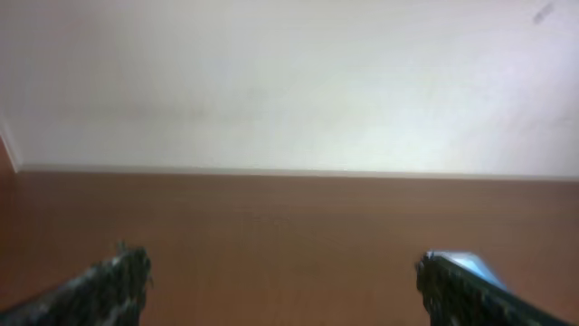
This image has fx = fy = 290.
For my depth test, please say which of point 434,61 and point 115,244 is the farther object. Format: JSON

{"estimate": "point 434,61"}

Estimate the distance between the camera and point 474,232. I need it in mm. Format: JSON

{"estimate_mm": 433}

Is point 549,288 less than 200 millimeters away from where the picture was taken? Format: JSON

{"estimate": false}

